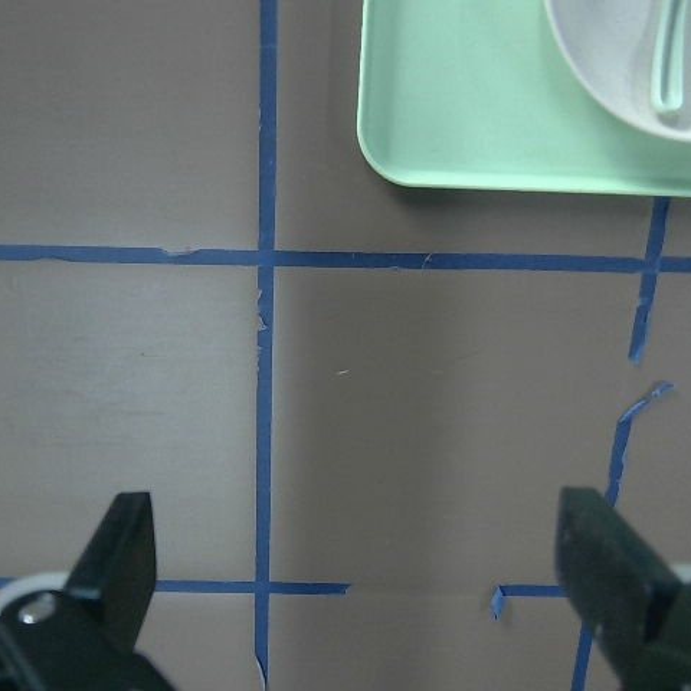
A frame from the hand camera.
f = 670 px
What horizontal-and-vertical displacement aligns the gripper with the plate at (619, 59)?
16.2 cm to the right, 15.1 cm up.
How far forward until the jaws are level with the plate at (619, 59)?
26.4 cm.
